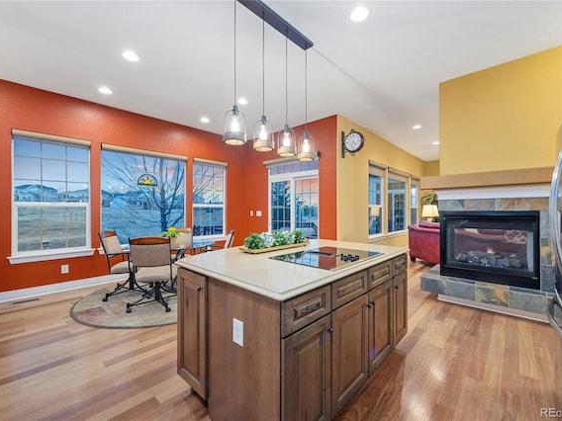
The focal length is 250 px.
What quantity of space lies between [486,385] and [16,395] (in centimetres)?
336

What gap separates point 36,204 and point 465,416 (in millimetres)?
5454

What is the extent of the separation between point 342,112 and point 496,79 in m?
2.12

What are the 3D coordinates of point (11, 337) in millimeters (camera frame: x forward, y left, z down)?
(2573, 2681, 1268)

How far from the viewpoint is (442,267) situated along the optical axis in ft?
11.4

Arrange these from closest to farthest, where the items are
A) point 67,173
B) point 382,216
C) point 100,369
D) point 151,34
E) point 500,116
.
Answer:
point 100,369 → point 151,34 → point 500,116 → point 67,173 → point 382,216

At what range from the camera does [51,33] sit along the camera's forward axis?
2.56m

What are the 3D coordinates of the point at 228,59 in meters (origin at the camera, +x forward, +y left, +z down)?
(2.94, 0.61, -1.76)

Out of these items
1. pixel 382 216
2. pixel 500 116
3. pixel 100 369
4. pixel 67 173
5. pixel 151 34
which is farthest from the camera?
pixel 382 216

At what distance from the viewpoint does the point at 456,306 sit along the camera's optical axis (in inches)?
127

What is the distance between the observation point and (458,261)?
133 inches

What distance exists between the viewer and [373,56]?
2843 millimetres

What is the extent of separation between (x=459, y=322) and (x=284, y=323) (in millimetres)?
2703

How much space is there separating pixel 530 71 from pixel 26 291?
7177 mm

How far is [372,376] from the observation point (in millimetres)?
1919

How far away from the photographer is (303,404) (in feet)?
4.05

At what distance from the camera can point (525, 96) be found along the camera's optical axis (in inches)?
115

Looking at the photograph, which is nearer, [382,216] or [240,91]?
[240,91]

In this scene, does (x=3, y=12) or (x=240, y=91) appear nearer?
(x=3, y=12)

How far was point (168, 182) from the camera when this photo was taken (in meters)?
5.10

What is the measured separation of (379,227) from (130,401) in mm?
5609

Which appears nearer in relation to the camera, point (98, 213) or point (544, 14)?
point (544, 14)

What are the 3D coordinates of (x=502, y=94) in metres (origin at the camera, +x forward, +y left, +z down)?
(3.06, -2.78, -1.46)
